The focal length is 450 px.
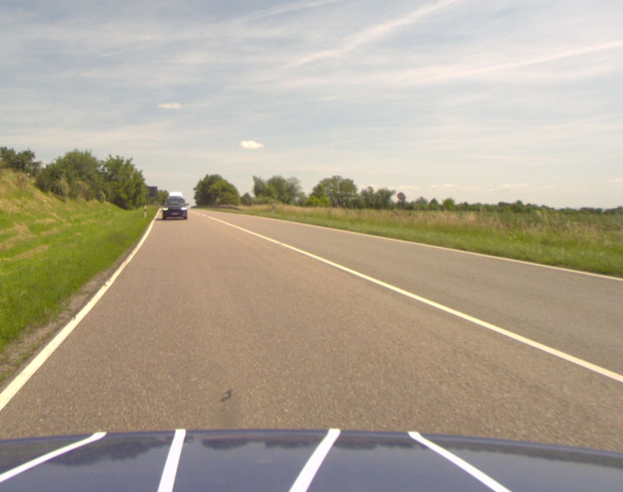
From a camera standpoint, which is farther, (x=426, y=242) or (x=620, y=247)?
(x=426, y=242)

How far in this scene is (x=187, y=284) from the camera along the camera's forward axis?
853cm

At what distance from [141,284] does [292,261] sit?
4305 millimetres

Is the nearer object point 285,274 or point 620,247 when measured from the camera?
point 285,274

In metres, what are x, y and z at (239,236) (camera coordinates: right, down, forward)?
(-3.08, -0.36, 18.51)

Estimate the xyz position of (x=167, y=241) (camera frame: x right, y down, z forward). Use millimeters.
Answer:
(-5557, -138, 16743)

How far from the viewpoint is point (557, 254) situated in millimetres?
12918

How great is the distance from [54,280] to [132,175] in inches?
2282

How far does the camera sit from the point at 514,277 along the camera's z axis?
10267mm

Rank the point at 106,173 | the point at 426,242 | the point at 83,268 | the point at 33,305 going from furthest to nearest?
the point at 106,173, the point at 426,242, the point at 83,268, the point at 33,305

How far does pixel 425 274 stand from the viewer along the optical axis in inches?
412

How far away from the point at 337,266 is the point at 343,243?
17.2 ft

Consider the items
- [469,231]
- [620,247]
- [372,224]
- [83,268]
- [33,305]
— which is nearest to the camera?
[33,305]

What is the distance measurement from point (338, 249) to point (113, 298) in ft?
27.1

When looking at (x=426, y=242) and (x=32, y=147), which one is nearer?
(x=426, y=242)

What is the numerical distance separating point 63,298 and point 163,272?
3.24 meters

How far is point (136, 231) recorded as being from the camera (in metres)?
18.4

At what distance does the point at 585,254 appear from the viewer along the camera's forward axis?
1318 cm

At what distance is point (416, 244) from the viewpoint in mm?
15832

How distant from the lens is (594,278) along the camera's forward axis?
1017 cm

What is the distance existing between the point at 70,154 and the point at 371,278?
6111cm

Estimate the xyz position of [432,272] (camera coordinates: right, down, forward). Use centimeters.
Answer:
(225, 51, 1052)

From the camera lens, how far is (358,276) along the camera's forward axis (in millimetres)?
9931
